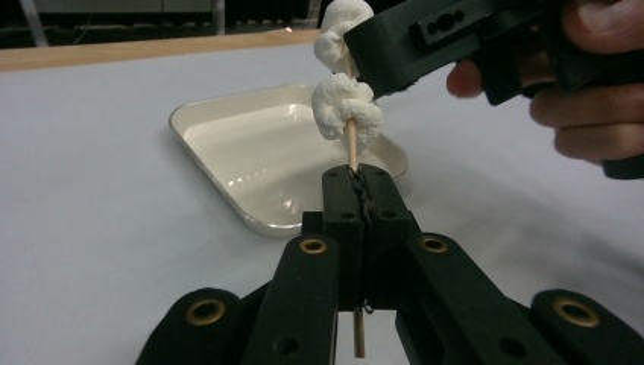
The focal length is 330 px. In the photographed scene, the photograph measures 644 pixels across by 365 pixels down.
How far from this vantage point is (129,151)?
23.9 cm

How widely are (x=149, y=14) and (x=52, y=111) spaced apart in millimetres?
1730

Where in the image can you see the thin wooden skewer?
[351,149]

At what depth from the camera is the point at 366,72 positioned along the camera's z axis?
9.7cm

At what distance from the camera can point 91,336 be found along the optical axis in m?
0.146

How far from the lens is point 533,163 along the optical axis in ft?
1.118

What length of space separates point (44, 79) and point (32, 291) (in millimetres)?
218

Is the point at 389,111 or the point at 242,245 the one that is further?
the point at 389,111

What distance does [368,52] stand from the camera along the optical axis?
9.9 cm

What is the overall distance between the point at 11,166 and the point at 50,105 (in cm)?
7.6

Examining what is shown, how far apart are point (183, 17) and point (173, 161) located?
1963 mm

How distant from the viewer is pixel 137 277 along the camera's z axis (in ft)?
0.558

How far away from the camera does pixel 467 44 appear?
0.114 m

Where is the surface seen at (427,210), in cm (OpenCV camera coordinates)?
(8.1, 2.1, 25.5)

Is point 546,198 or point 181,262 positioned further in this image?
point 546,198

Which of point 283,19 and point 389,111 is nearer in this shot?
point 389,111

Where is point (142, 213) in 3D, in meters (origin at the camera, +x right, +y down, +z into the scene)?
(-0.110, 0.019, 0.201)

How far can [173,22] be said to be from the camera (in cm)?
185.3
